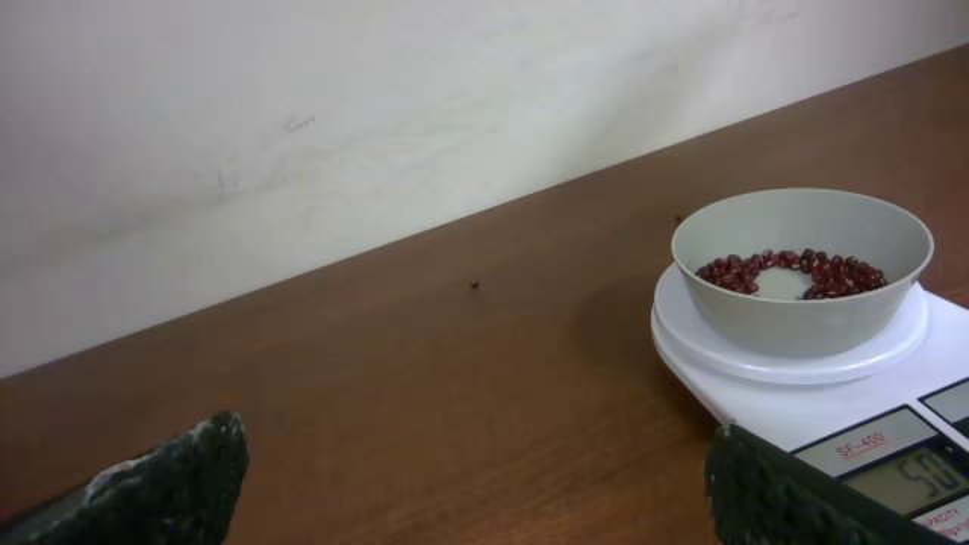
What is the distance between the camera and the bowl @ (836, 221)? Give it in mm. Just the number.
Answer:
294
What is the distance between the camera and the scale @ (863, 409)? Give it in mm. Just the number.
Answer:
237
Looking down from my wrist, is the scale off to my left? Reply YES or NO.
Answer:
NO
What lateral offset do the fingertips have to make up to be aligned with the bowl? Give it in mm.
Answer:
212 right
